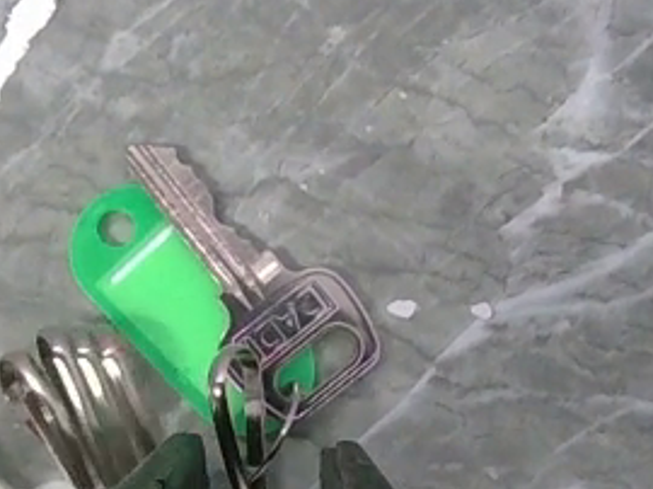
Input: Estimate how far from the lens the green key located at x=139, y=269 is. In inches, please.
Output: 6.3
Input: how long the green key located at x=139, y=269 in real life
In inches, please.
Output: 1.3
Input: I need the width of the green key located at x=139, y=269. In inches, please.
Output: 0.7
